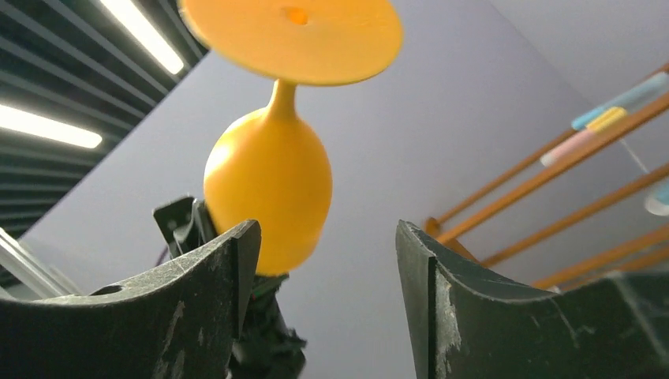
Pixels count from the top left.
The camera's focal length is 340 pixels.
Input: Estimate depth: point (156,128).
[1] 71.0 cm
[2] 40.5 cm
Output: [1]
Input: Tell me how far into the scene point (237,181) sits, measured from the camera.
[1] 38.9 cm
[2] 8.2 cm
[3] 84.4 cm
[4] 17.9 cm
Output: [4]
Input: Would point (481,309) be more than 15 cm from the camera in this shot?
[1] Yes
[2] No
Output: [2]
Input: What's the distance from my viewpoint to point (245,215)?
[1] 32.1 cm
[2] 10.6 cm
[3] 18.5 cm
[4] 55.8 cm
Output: [3]
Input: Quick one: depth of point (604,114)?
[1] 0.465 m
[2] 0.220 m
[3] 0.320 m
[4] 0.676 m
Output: [1]
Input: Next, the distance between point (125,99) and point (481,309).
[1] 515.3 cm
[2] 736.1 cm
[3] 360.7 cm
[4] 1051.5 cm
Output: [3]
